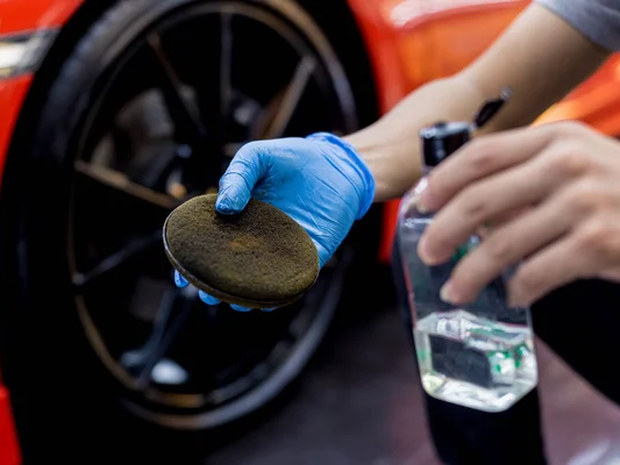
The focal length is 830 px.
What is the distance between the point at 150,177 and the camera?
127 cm

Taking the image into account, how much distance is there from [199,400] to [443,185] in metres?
0.93

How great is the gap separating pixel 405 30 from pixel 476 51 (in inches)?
6.3

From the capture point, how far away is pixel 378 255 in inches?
63.1

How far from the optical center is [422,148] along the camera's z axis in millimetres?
658

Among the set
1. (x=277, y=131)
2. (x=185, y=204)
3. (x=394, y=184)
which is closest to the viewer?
(x=185, y=204)

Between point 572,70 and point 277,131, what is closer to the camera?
point 572,70

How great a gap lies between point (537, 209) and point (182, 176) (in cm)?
82

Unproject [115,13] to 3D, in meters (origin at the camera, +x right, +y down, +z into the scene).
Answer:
(-0.27, -0.30, 1.15)

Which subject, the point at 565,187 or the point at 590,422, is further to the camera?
the point at 590,422

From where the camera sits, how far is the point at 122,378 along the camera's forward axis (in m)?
1.25

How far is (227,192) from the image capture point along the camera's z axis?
668 millimetres

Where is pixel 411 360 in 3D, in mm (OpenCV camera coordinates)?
(199, 253, 1644)

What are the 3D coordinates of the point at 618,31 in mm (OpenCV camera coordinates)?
(369, -240, 1001)

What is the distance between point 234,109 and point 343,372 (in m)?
0.55

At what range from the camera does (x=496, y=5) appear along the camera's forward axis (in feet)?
5.21

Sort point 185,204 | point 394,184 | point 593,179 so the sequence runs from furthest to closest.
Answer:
point 394,184, point 185,204, point 593,179

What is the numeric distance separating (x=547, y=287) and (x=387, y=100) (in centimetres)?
99

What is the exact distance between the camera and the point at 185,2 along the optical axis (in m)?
1.21

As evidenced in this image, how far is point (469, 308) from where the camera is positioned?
82 centimetres

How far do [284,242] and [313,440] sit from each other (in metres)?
0.81

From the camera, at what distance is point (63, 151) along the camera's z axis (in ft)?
3.68

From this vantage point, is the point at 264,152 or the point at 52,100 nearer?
the point at 264,152
